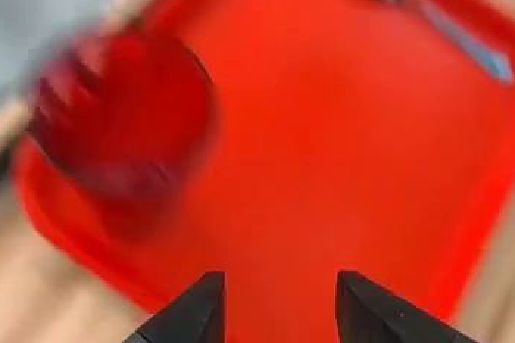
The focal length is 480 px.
Prompt: How much approach distance remains between the fingertips and the tray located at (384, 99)? No need to be exact. Tell me briefly.
Response: About 375 mm.

Prompt: So is the tray left of the fingers, or right of them? Tell me briefly.
Response: Right.

